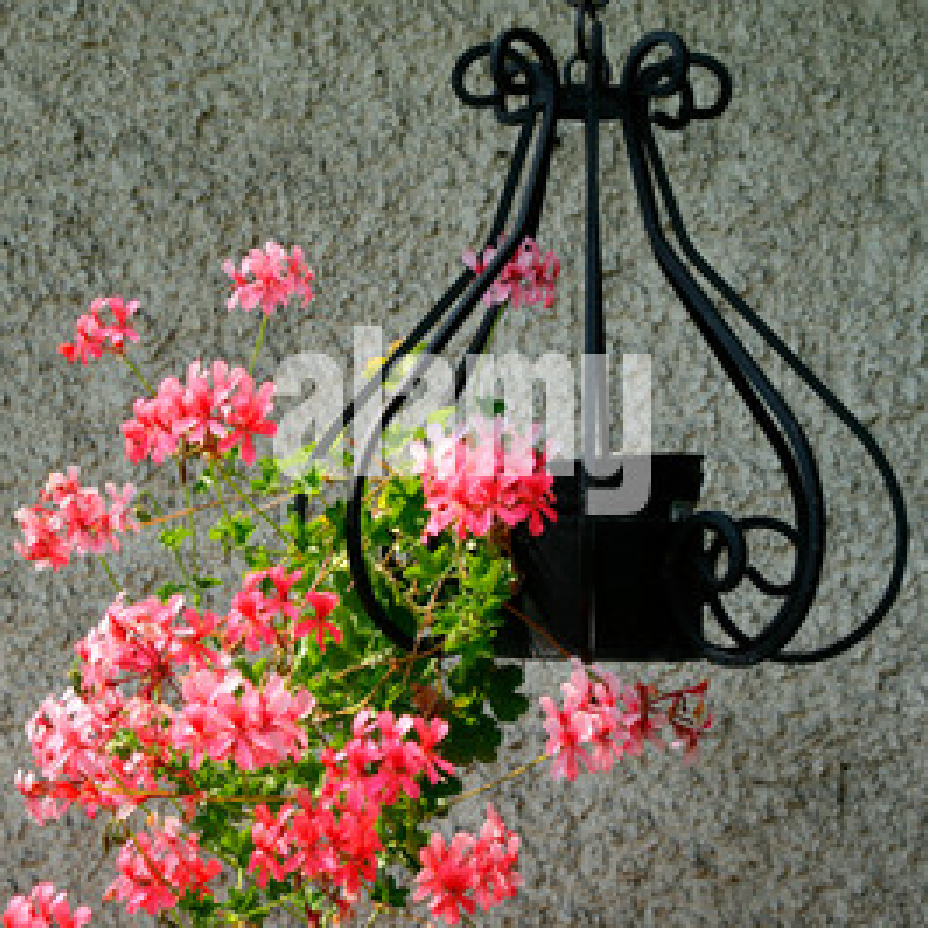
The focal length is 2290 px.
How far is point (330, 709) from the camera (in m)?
1.61
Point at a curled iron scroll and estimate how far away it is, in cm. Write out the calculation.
Pixel: (751, 390)
Opposite edges: (653, 33), (814, 656)
Size in pixels = √((814 - 653)² + (656 - 33)²) = 643 px
Actual size ≈ 42.4 cm
Depth = focal length · actual size / size in pixels = 2290 · 42.4 / 643 = 151.0 cm
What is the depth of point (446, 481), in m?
1.46
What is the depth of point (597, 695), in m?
1.54
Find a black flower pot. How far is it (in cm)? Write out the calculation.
Pixel: (611, 576)
Opposite edges: (502, 656), (702, 481)
Size in pixels = √((702 - 502)² + (656 - 481)²) = 266 px
Actual size ≈ 17.3 cm
Depth = focal length · actual size / size in pixels = 2290 · 17.3 / 266 = 148.9 cm
